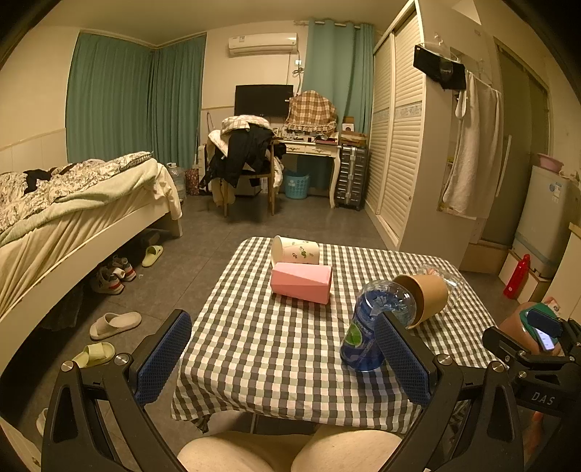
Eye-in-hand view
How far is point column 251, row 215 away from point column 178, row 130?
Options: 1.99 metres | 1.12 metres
1.99 metres
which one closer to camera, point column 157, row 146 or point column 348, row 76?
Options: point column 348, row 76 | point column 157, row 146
point column 348, row 76
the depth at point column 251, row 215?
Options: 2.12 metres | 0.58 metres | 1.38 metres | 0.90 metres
2.12 metres
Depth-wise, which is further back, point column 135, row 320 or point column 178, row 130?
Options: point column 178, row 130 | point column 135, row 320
point column 178, row 130
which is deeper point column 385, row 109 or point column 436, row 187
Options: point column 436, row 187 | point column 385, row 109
point column 385, row 109
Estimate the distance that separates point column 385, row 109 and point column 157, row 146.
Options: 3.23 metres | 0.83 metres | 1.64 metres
3.23 metres
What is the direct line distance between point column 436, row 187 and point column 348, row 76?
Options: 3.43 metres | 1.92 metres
1.92 metres
